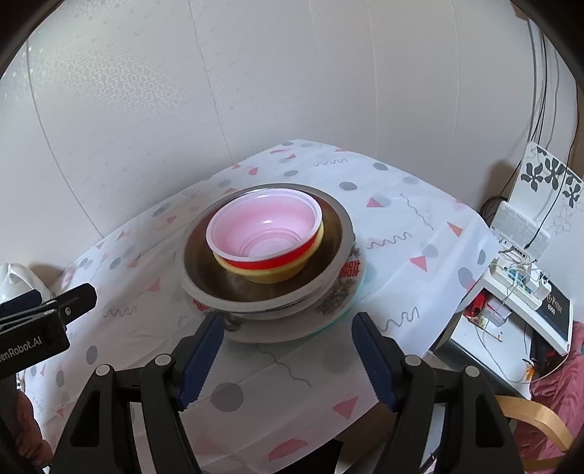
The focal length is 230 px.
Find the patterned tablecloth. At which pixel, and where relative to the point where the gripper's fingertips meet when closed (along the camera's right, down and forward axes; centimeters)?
(401, 226), offset (16.7, -7.3, 16.7)

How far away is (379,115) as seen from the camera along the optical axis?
0.787m

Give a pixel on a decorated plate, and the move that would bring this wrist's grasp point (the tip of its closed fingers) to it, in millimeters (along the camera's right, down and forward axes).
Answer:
(339,295), offset (48, 5, 73)

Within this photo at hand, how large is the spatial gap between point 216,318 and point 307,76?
73.4 cm

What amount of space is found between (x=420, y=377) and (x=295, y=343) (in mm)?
157

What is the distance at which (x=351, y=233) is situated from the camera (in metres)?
0.206

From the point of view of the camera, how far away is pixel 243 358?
0.657 ft

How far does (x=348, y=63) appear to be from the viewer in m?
0.587

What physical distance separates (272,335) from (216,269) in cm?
9.3

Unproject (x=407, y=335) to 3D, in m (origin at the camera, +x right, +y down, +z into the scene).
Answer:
(0.124, 0.086, 0.194)

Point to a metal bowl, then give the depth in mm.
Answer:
(218, 277), 224 mm

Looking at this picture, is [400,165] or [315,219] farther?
[400,165]

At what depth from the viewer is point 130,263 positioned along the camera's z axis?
33.7cm

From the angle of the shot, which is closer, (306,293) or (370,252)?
(306,293)

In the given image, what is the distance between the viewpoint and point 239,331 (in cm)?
19.3

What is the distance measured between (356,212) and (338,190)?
0.071 m

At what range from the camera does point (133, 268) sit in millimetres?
325

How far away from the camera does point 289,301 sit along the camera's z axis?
0.165 m

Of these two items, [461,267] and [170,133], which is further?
[170,133]

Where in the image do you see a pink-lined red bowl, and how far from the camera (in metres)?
(264, 233), 0.268 metres

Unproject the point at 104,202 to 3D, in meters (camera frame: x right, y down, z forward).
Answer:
(-0.434, -0.117, 0.393)

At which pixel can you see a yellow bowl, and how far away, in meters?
(277, 272), 0.199 meters
